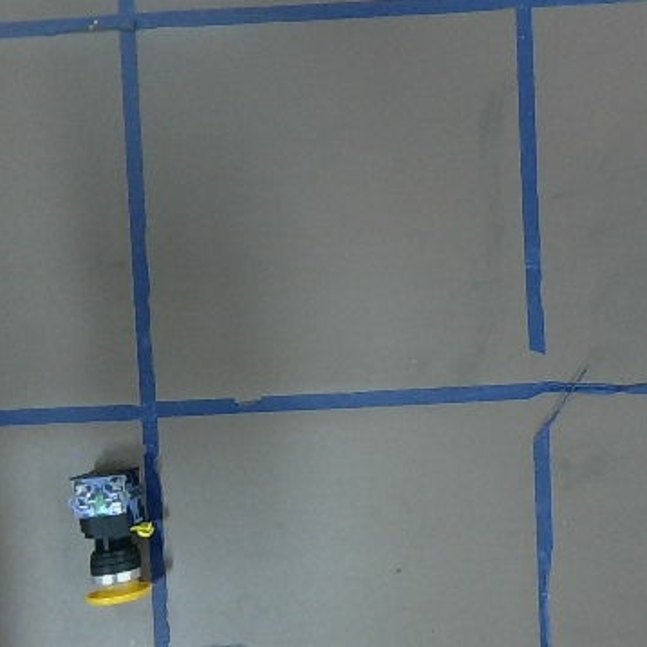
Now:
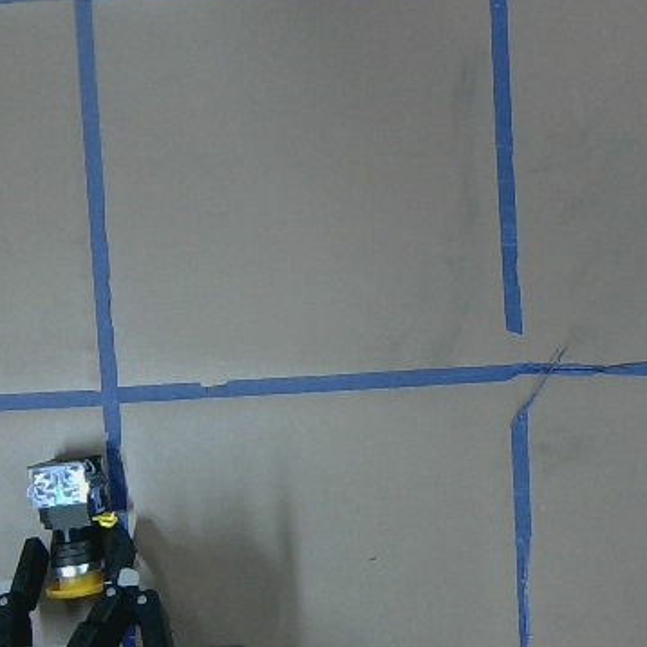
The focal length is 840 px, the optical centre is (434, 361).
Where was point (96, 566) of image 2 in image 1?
[133, 574]
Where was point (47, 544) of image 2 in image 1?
[88, 553]
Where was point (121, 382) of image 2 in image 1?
[159, 397]
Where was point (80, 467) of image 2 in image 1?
[119, 478]
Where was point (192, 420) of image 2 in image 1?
[226, 434]
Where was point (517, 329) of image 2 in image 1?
[540, 349]
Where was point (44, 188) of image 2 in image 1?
[88, 212]
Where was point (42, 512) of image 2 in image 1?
[83, 522]
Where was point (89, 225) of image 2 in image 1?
[130, 246]
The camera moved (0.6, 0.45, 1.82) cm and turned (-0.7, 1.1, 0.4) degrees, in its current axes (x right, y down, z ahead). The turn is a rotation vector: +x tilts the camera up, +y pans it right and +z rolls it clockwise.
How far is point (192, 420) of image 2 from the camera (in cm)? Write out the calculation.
In image 1: (226, 434)
Lens distortion: small
With the camera's turn undone = (226, 434) rotated by (0.7, -1.1, -0.4) degrees = (210, 426)
Disparity in x = 210 − 192 = 18 px
Pixels from centre = 210 − 434 = -224 px
Depth = (focal length × move right − pixels from centre × move ahead) / disparity = (840 × 0.6 − (-224) × 1.82) / 18 = (504 − (-407.68)) / 18 = 911.68 / 18 = 50.6 cm
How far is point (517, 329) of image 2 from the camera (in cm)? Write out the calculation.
In image 1: (540, 349)
Lens distortion: small
With the camera's turn undone = (540, 349) rotated by (0.7, -1.1, -0.4) degrees = (524, 338)
Disparity in y = 338 − 329 = 9 px, too small to triangulate
Depth ≈ 50.4 cm
